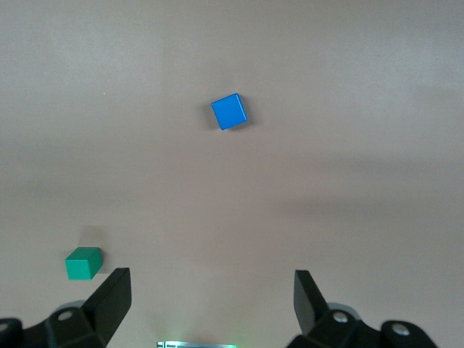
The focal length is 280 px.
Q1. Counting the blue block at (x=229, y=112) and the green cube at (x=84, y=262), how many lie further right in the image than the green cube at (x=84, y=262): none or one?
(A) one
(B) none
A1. A

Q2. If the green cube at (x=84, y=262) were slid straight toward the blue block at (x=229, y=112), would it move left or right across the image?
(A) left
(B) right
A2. B

